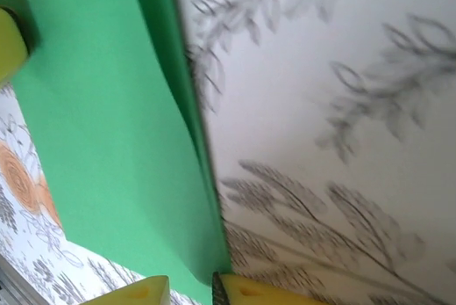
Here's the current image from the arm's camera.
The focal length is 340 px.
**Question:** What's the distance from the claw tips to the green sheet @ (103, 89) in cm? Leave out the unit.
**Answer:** 5.9

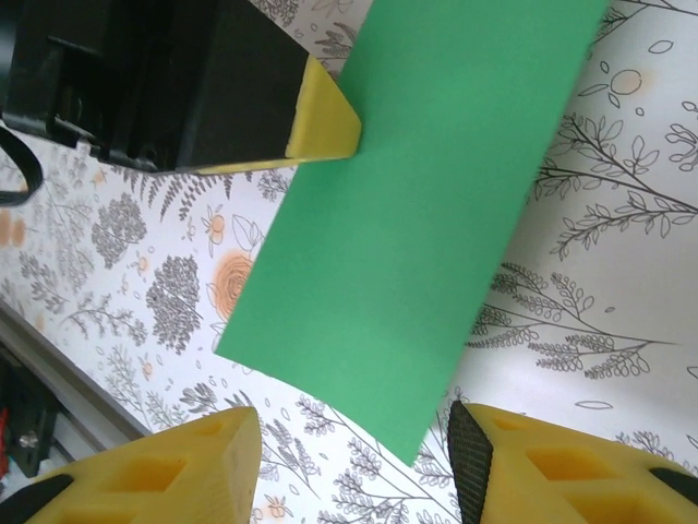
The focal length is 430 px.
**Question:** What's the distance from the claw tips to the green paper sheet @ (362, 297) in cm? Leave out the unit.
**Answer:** 7.9

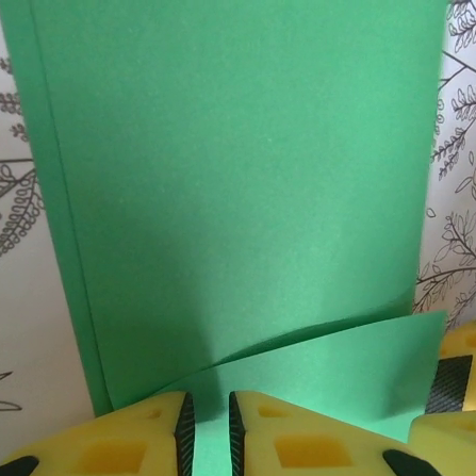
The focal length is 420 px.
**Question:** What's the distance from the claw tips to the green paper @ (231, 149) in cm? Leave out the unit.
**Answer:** 5.7

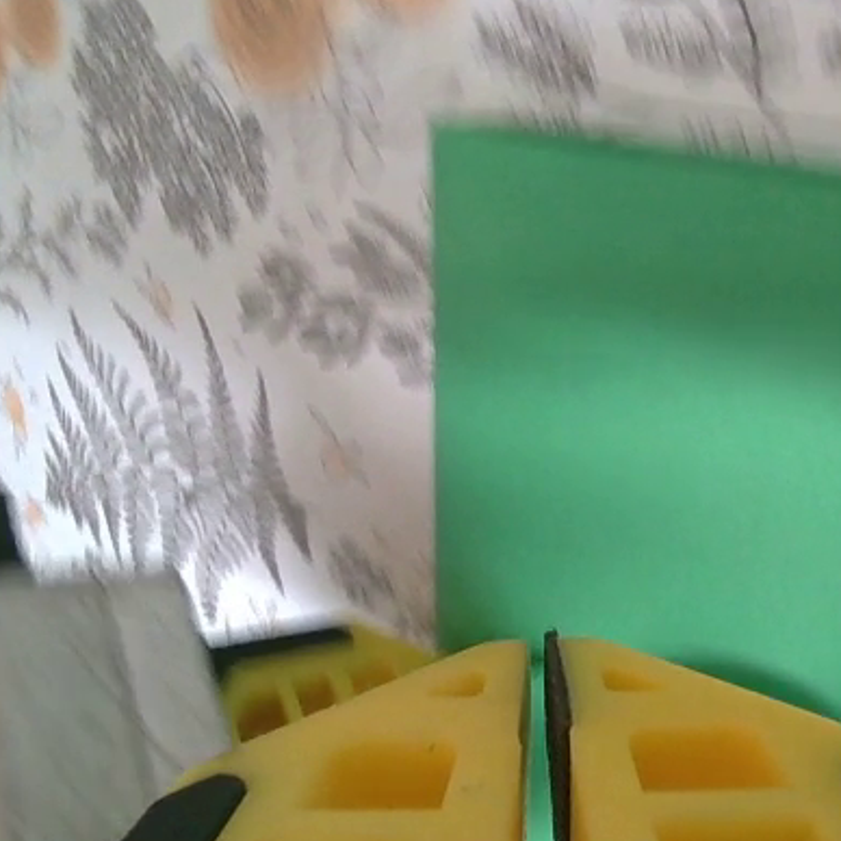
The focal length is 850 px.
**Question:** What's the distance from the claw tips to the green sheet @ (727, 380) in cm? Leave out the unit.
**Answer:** 5.9

